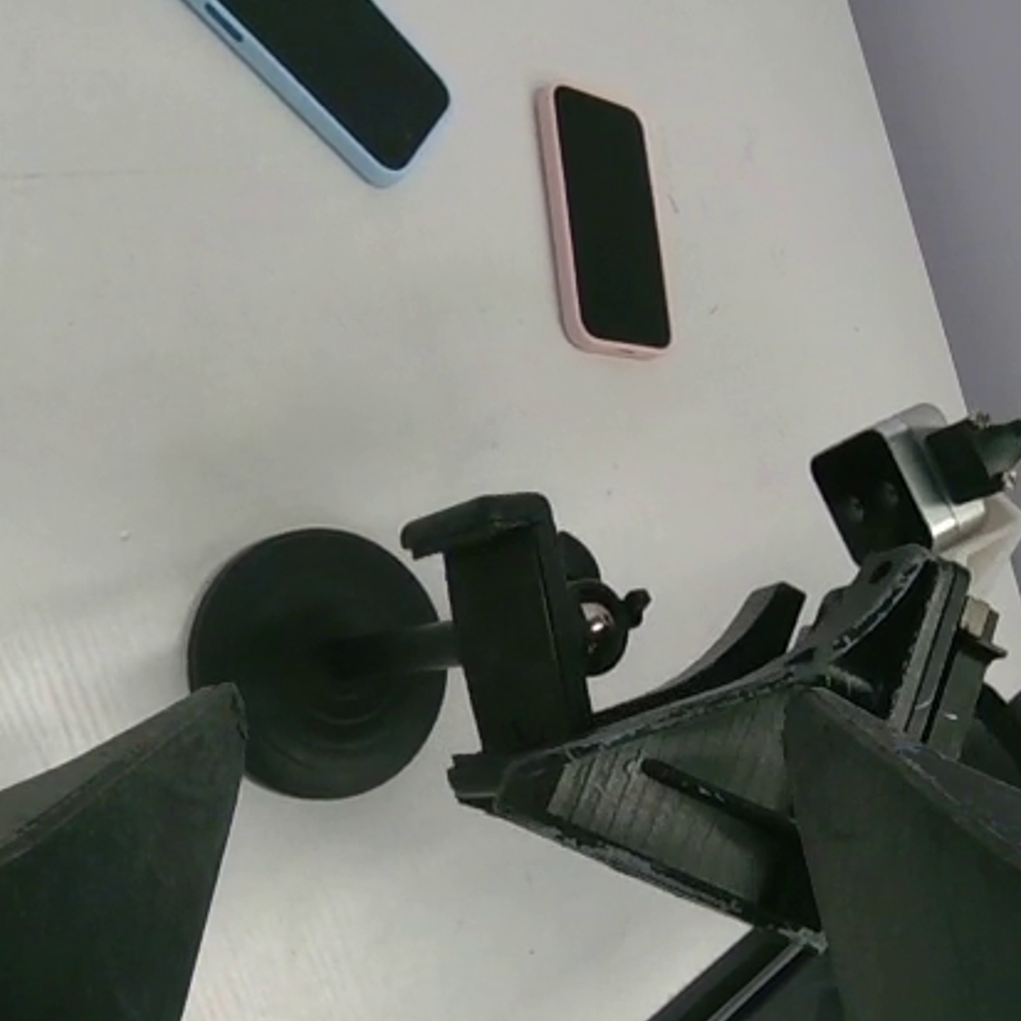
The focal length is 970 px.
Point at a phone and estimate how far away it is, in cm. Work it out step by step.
Location: (592, 137)
Edges: (588, 96), (620, 353)
Span in pixels = sqrt((620 - 588)**2 + (353 - 96)**2) = 259 px
True span ~ 14.9 cm
Distance = focal length * true span / span in pixels = 970 * 14.9 / 259 = 55.8 cm
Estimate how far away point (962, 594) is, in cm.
23.6
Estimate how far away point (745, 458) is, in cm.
59.7
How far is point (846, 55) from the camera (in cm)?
74.0
